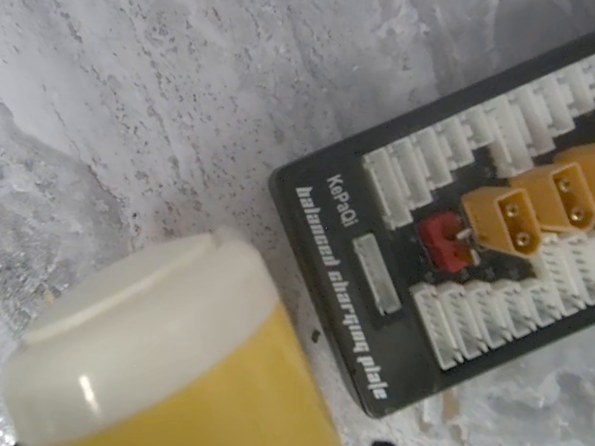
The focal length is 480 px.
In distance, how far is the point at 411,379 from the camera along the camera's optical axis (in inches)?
5.40

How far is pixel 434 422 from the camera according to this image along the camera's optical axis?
160 millimetres

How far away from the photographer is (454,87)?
0.512 feet

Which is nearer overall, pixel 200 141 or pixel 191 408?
pixel 191 408

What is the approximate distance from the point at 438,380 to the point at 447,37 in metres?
0.093

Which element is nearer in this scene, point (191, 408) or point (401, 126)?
point (191, 408)

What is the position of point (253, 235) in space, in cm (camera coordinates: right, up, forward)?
(-1.4, -0.3, 14.7)

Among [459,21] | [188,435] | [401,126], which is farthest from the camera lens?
[459,21]

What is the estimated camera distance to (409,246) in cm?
13.8

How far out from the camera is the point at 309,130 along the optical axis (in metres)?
0.148

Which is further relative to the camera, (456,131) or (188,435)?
(456,131)

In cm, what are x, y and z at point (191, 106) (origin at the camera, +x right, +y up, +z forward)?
(-3.3, 3.3, 14.2)

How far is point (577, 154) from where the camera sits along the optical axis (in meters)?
0.139

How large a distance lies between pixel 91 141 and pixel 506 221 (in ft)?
0.382

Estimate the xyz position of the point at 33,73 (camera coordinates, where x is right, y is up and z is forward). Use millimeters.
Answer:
(-80, 43, 133)

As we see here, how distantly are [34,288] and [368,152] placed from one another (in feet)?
0.343

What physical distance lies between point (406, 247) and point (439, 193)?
0.017 meters

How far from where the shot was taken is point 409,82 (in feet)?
0.503

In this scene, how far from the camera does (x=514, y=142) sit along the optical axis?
0.141m

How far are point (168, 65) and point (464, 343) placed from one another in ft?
0.363

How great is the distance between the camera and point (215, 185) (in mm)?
144

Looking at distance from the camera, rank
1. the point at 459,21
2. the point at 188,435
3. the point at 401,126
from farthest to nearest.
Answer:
the point at 459,21
the point at 401,126
the point at 188,435

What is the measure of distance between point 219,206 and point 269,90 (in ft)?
0.118
